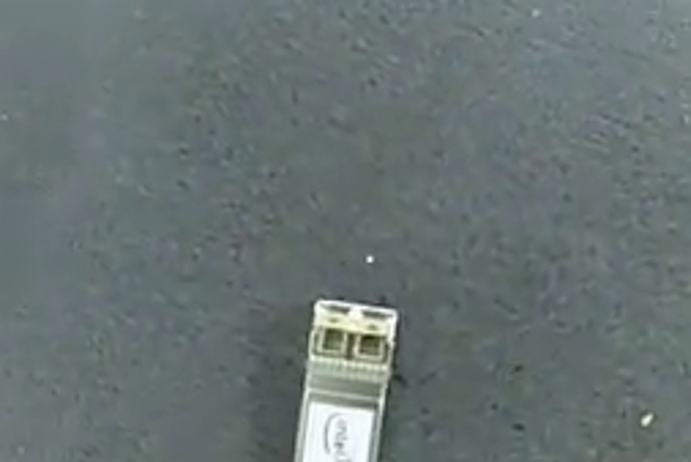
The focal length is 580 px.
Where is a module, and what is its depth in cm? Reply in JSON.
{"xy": [340, 457], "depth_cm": 9.5}
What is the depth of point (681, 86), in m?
0.103
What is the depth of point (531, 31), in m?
0.105
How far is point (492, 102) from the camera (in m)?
0.104
